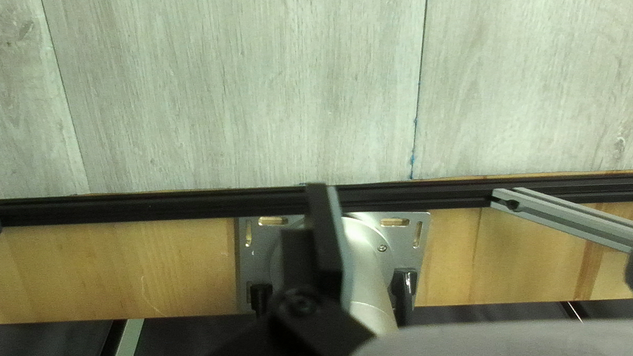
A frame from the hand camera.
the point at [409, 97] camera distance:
19 in
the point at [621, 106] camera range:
20 in
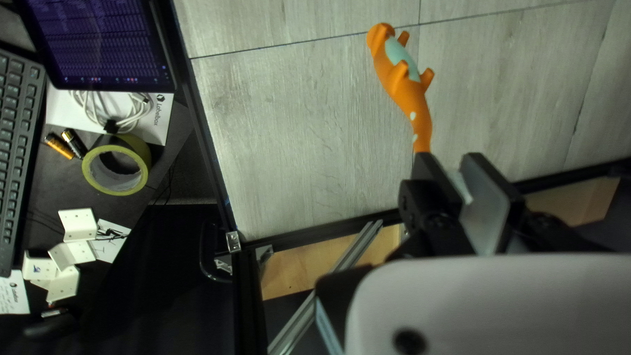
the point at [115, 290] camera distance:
42 in
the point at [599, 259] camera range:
3 in
